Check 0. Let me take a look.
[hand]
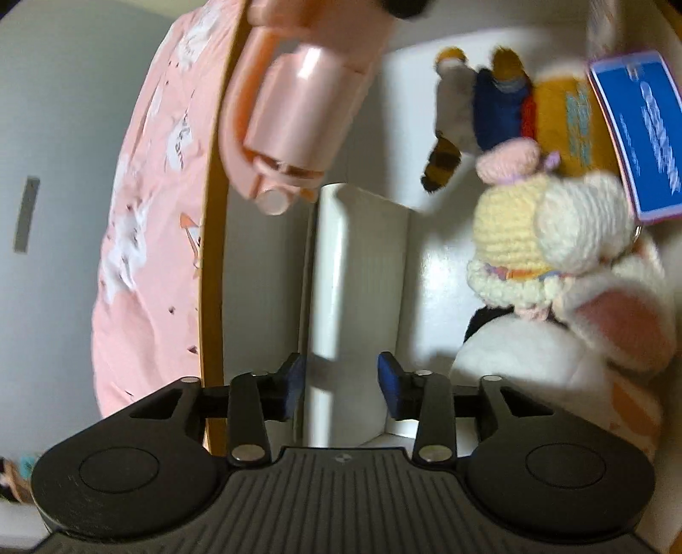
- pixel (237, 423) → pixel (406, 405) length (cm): 5.3
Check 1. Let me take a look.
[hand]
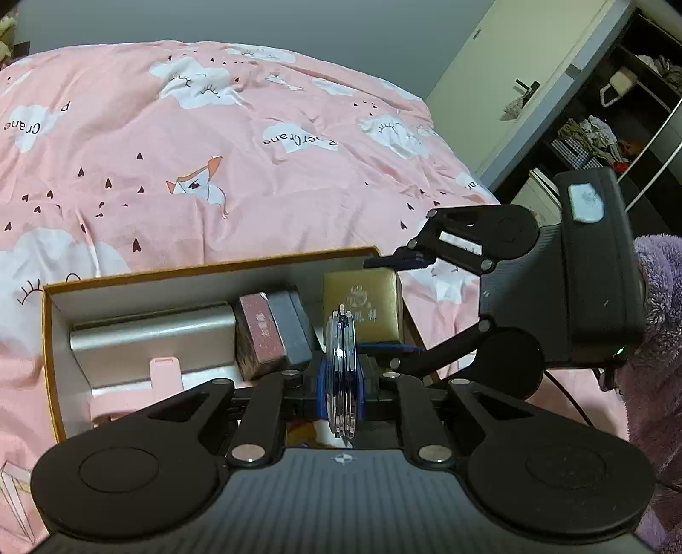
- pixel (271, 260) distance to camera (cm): 24.5
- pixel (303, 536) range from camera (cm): 3.8
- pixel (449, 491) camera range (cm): 4.7
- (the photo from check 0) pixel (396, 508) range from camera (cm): 4.5
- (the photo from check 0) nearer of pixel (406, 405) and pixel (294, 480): pixel (294, 480)
